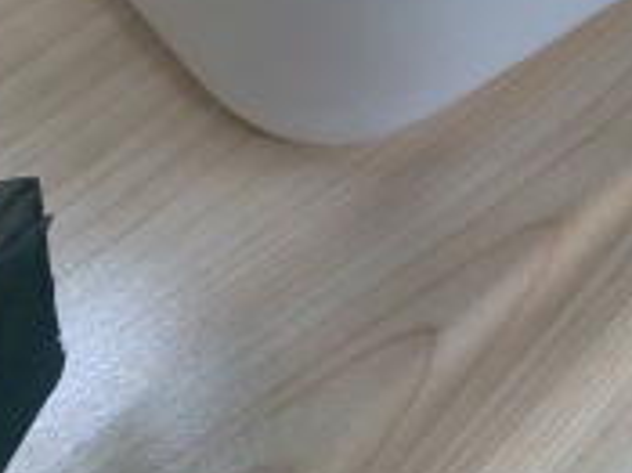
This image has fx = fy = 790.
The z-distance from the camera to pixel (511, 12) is 0.144 m.
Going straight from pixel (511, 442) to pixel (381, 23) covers 0.082 m.
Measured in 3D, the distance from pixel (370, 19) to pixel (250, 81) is 0.033 m.
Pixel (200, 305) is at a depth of 0.151 m.
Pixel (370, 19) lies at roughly 0.124 m from the camera.
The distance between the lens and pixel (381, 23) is 0.125 m.
